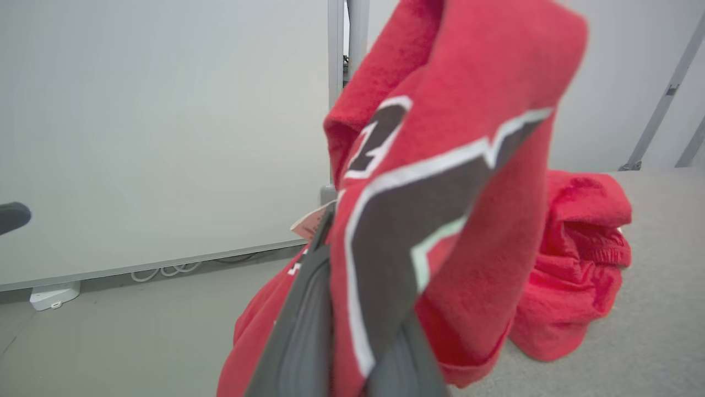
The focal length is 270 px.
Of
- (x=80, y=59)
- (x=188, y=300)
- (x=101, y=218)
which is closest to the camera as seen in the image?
(x=80, y=59)

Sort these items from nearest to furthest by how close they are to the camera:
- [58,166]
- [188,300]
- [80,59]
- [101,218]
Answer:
[80,59]
[58,166]
[101,218]
[188,300]

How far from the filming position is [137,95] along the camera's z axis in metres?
0.471

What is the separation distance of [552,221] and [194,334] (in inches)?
26.83

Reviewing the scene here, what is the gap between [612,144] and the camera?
884 millimetres

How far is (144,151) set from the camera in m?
0.520

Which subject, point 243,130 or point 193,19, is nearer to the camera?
point 193,19

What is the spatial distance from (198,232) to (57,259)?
30.8cm

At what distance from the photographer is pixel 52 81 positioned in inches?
16.65

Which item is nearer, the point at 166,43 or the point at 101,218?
the point at 166,43

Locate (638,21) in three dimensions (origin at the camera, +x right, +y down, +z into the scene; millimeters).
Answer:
(777, -471, 668)

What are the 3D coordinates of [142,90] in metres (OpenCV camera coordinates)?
(-0.370, -0.189, 0.469)

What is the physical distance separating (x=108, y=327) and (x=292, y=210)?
0.483m

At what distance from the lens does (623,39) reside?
0.684 metres

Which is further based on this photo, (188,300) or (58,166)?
(188,300)

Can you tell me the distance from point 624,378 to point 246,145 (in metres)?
0.617

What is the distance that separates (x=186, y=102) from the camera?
49.9 cm

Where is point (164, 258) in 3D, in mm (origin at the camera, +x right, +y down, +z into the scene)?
(-451, 151, 648)

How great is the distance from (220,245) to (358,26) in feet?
1.935

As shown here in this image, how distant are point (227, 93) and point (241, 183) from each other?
0.194 metres

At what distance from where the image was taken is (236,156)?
1.888 ft

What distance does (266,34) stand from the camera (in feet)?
1.578

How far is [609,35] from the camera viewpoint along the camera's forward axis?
0.667m
